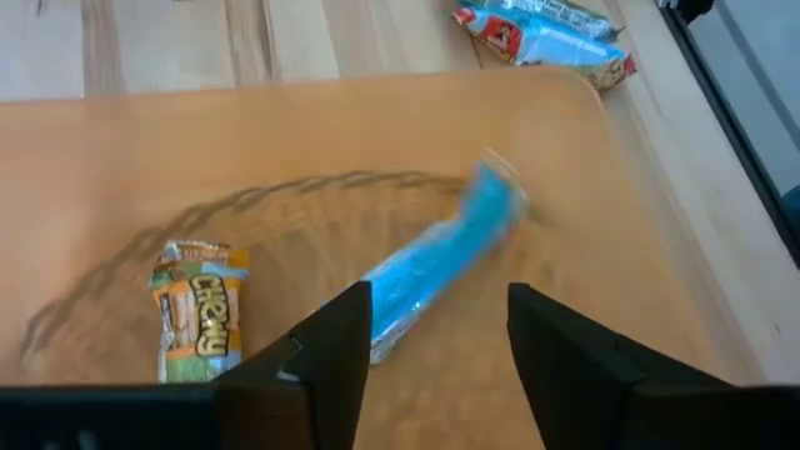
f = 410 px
Prompt: What's the horizontal offset of the tan wrapped bar at pixel (194, 306) from the tool tip in this view?
Response: 9.0 cm to the left

Prompt: Teleop check — nudging the hand 10 cm forward, would it still be short of the light blue granola bar at pixel (440, 265)? Write 1 for yes and 0 for no.
Response: 0

Prompt: Estimate how far from the lens the tan wrapped bar at pixel (194, 306) is.
Response: 15.5 cm

Prompt: Is the gripper's aim off the light blue granola bar at pixel (440, 265) by no more than 1 cm? Write 1 for yes and 0 for no.
Response: 0

Prompt: Up or down in the image to point at the tan wrapped bar at pixel (194, 306)?
Response: down

